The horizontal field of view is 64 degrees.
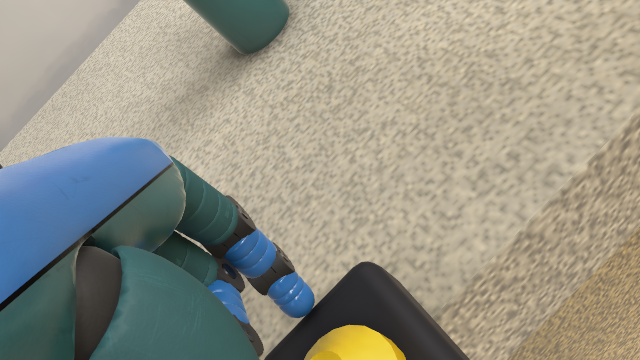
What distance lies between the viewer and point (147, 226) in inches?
4.17

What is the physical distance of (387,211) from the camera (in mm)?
257

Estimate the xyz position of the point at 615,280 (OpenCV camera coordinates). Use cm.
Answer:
(20.4, 6.9, 35.2)

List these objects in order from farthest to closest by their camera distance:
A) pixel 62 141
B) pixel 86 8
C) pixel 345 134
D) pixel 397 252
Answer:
1. pixel 86 8
2. pixel 62 141
3. pixel 345 134
4. pixel 397 252

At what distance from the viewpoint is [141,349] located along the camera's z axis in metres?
0.078

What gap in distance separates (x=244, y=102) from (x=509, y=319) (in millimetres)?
248

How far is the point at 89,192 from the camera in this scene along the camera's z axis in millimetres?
91

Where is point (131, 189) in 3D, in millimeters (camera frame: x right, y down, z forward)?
(-38, 2, 104)

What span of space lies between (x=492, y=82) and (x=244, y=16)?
215 mm

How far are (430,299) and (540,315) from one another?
7.6cm

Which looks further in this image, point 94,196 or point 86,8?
point 86,8

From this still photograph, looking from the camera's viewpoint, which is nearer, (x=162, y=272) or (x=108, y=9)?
(x=162, y=272)

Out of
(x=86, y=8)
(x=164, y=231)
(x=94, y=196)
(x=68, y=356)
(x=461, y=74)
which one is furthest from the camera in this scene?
(x=86, y=8)

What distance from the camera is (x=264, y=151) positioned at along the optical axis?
0.346 meters

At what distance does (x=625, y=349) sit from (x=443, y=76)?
31.2 centimetres

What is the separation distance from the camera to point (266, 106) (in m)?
0.374

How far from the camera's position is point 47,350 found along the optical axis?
0.215 ft

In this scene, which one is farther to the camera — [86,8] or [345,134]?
[86,8]

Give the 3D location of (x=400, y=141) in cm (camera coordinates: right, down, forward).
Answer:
(4.4, -2.1, 27.7)

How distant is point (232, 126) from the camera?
1.271 ft

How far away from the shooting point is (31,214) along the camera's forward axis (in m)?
0.075

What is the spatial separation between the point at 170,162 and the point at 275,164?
0.667 feet
